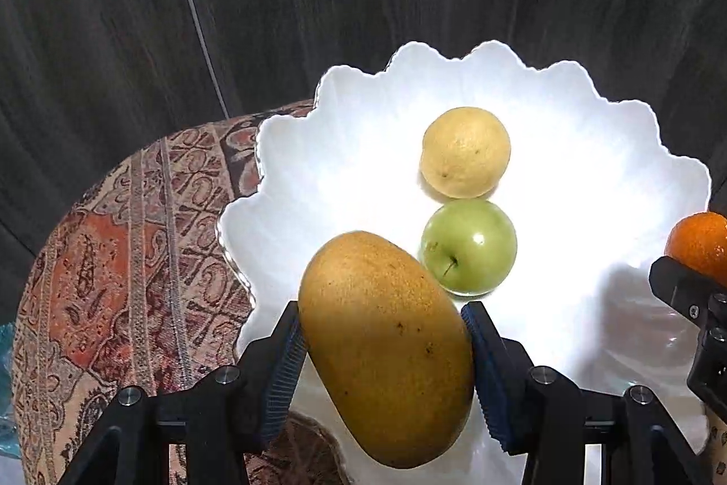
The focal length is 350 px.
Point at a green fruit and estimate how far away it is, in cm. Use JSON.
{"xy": [468, 245], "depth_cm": 15.2}
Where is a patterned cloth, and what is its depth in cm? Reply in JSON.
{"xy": [132, 296], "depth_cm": 18.2}
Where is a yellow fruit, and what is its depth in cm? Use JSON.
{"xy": [386, 337], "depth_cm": 8.6}
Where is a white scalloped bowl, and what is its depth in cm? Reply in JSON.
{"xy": [591, 191], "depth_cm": 21.4}
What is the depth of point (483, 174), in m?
0.186
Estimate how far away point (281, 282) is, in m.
0.146
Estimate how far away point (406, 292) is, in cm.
9.6
